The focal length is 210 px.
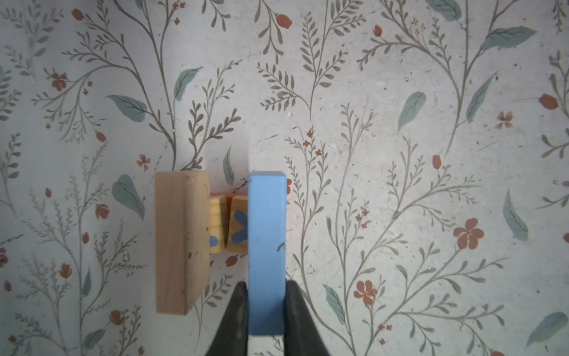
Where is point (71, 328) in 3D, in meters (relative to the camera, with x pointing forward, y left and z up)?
(0.155, 0.171, -0.114)

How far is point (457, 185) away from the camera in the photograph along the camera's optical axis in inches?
5.56

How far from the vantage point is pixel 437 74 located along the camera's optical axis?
13.7 centimetres

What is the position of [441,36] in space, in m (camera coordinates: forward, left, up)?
(0.136, -0.097, 0.083)

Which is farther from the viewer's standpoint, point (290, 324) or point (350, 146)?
point (350, 146)

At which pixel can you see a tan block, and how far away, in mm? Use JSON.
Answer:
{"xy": [180, 241], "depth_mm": 88}

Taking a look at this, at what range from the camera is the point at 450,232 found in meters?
0.143

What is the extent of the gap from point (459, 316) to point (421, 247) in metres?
0.048

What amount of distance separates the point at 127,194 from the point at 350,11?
0.196 m

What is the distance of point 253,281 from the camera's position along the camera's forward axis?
3.10 inches

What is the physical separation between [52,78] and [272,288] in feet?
0.701

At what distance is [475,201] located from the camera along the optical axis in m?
0.142

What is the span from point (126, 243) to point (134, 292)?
3.6 cm

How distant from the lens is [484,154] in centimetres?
14.0

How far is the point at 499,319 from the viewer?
0.146 meters

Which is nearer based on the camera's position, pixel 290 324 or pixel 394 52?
pixel 290 324

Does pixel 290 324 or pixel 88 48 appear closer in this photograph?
pixel 290 324

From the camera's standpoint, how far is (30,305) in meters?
0.155
